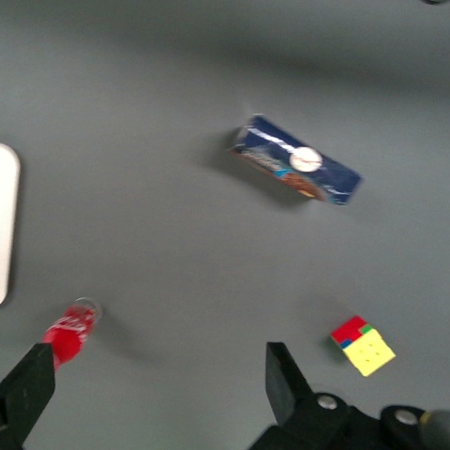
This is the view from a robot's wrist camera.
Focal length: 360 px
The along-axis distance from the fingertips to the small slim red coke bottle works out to 30.2 cm.
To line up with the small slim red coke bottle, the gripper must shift left.
